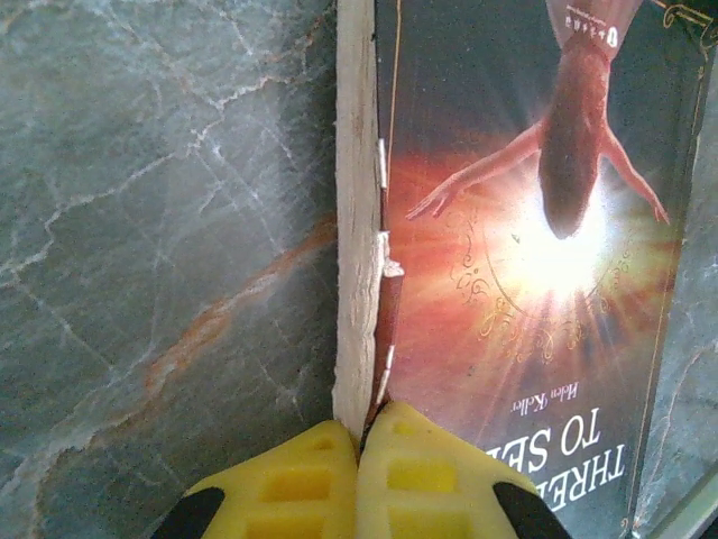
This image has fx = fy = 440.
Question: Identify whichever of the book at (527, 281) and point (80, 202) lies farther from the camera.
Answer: book at (527, 281)

